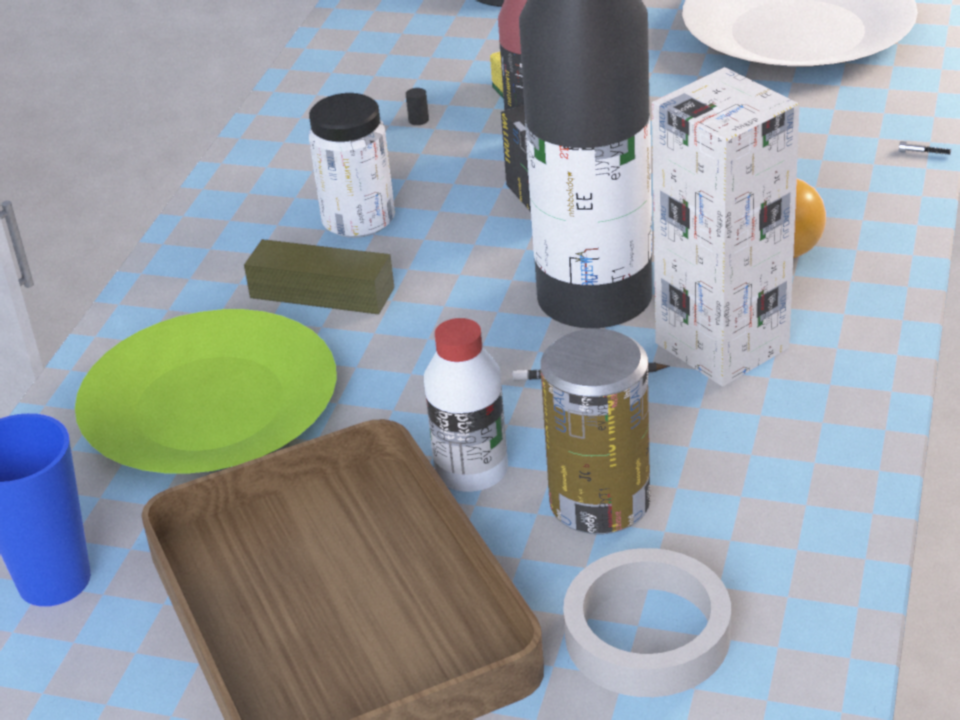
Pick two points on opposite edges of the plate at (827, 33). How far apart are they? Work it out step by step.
Physical size ~ 19.1 cm
Edge pixels: (692, 33), (906, 33)
Size in pixels = 906 - 692 = 214 px
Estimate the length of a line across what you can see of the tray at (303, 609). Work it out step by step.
Physical size ~ 18.7 cm
Edge pixels: (192, 648), (487, 546)
Size in pixels = sqrt((487 - 192)**2 + (648 - 546)**2) = 312 px
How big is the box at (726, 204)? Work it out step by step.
Physical size ~ 21.9 cm
Edge pixels: (726, 68), (726, 383)
Size in pixels = 383 - 68 = 315 px
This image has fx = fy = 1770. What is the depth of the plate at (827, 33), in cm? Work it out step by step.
Depth = focal length * physical size / size in pixels = 1770 * 19.1 / 214 = 158.0 cm
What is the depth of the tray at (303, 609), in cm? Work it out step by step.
Depth = focal length * physical size / size in pixels = 1770 * 18.7 / 312 = 106.1 cm
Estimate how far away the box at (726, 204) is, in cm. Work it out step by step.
Depth = focal length * physical size / size in pixels = 1770 * 21.9 / 315 = 123.1 cm
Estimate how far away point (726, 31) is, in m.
1.65
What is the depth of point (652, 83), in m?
1.59
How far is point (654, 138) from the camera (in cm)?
118.4
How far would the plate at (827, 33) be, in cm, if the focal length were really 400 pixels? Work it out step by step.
Depth = focal length * physical size / size in pixels = 400 * 19.1 / 214 = 35.7 cm
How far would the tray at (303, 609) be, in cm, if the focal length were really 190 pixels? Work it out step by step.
Depth = focal length * physical size / size in pixels = 190 * 18.7 / 312 = 11.4 cm
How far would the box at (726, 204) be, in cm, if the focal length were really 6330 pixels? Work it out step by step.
Depth = focal length * physical size / size in pixels = 6330 * 21.9 / 315 = 440.1 cm
